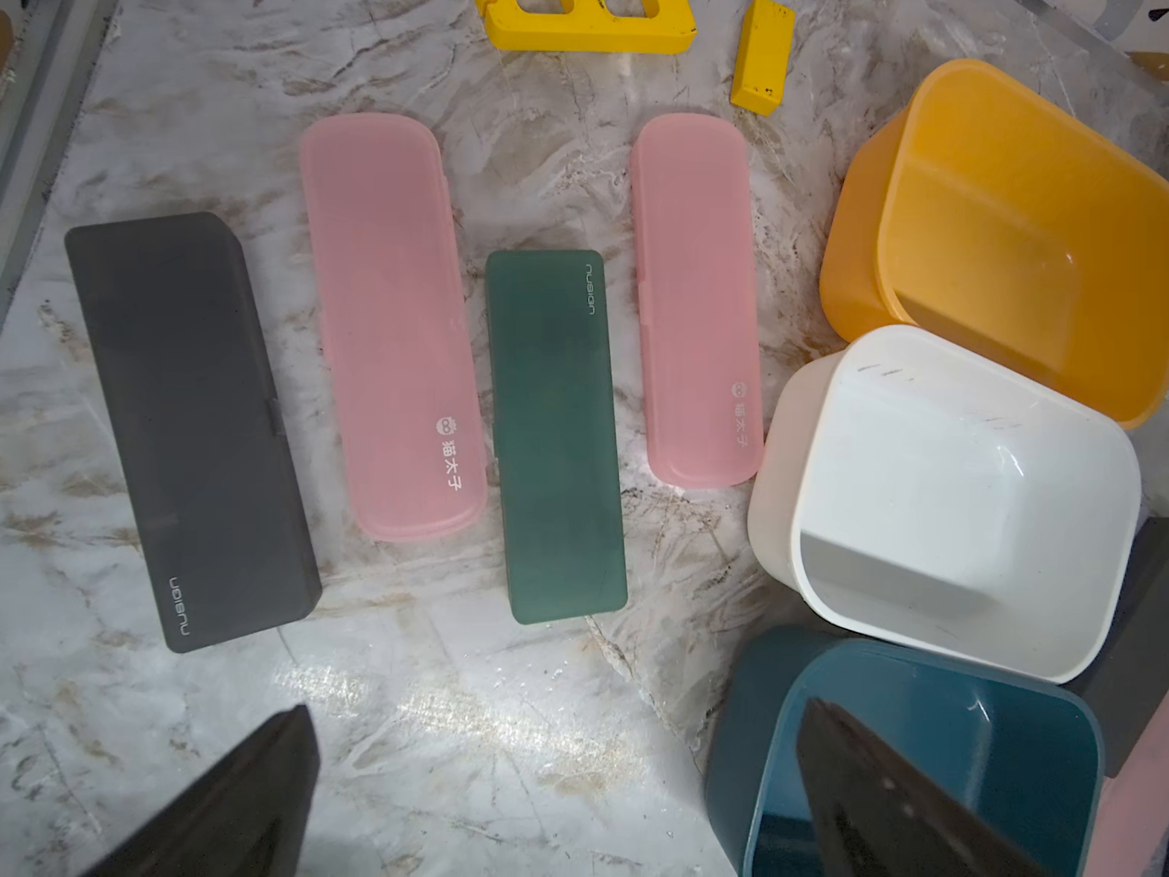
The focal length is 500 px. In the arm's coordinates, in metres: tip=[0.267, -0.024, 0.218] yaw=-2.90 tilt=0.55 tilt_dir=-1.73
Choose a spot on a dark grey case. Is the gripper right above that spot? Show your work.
Dark grey case: at (161, 273)
Going straight down, the gripper lands at: (475, 550)
Offset right in the image ~ -0.152 m
Offset up in the image ~ 0.134 m
Image right, in the arm's axes = (cos(yaw), sin(yaw)) = (cos(-2.90), sin(-2.90)) = (-0.971, -0.239)
Image up, in the arm's axes = (-sin(yaw), cos(yaw)) = (0.239, -0.971)
Move = offset right * image right + offset up * image up = -0.152 * (-0.971, -0.239) + 0.134 * (0.239, -0.971) = (0.180, -0.094) m
Target = tip + move = (0.267, -0.024) + (0.180, -0.094) = (0.447, -0.118) m
Distance to move = sqrt(0.180**2 + (-0.094)**2) = 0.203 m
Lined up (within 0.02 m)? 0.203 >= 0.02, so no
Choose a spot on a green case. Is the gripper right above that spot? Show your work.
Green case: at (543, 286)
Going straight down, the gripper lands at: (475, 550)
Offset right in the image ~ 0.035 m
Offset up in the image ~ 0.142 m
Image right, in the arm's axes = (cos(yaw), sin(yaw)) = (cos(-2.90), sin(-2.90)) = (-0.971, -0.239)
Image up, in the arm's axes = (-sin(yaw), cos(yaw)) = (0.239, -0.971)
Move = offset right * image right + offset up * image up = 0.035 * (-0.971, -0.239) + 0.142 * (0.239, -0.971) = (0.000, -0.146) m
Target = tip + move = (0.267, -0.024) + (0.000, -0.146) = (0.267, -0.170) m
Distance to move = sqrt(0.000**2 + (-0.146)**2) = 0.146 m
Lined up (within 0.02 m)? 0.146 >= 0.02, so no
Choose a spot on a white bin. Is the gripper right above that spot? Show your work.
White bin: at (945, 502)
Going straight down, the gripper lands at: (475, 550)
Offset right in the image ~ 0.338 m
Offset up in the image ~ 0.023 m
Image right, in the arm's axes = (cos(yaw), sin(yaw)) = (cos(-2.90), sin(-2.90)) = (-0.971, -0.239)
Image up, in the arm's axes = (-sin(yaw), cos(yaw)) = (0.239, -0.971)
Move = offset right * image right + offset up * image up = 0.338 * (-0.971, -0.239) + 0.023 * (0.239, -0.971) = (-0.323, -0.103) m
Target = tip + move = (0.267, -0.024) + (-0.323, -0.103) = (-0.056, -0.127) m
Distance to move = sqrt((-0.323)**2 + (-0.103)**2) = 0.339 m
Lined up (within 0.02 m)? 0.339 >= 0.02, so no
